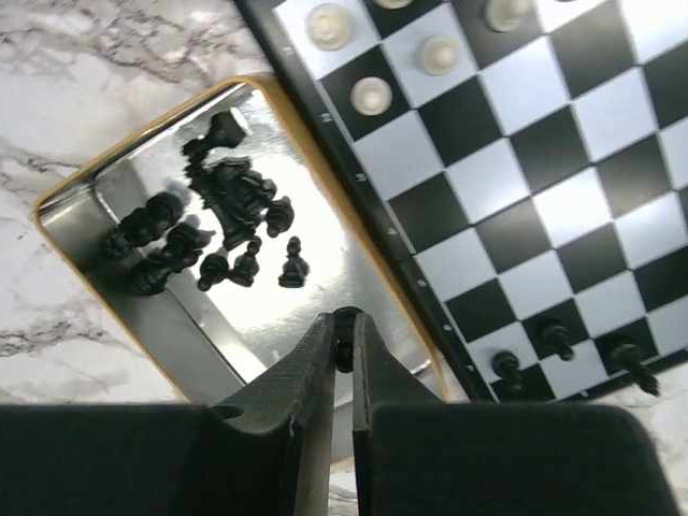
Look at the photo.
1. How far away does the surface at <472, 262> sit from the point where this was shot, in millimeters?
The range from the camera to the surface at <472, 262> is 238 mm.
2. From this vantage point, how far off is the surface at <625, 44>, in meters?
Measured from the camera, the surface at <625, 44> is 0.194 m away.
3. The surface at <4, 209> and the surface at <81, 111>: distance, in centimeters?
The distance from the surface at <4, 209> to the surface at <81, 111> is 7.2 cm.
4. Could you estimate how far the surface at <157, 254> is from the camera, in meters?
Looking through the camera, the surface at <157, 254> is about 0.253 m away.
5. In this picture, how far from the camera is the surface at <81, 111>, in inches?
The surface at <81, 111> sits 9.1 in from the camera.
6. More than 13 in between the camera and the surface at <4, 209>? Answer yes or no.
No
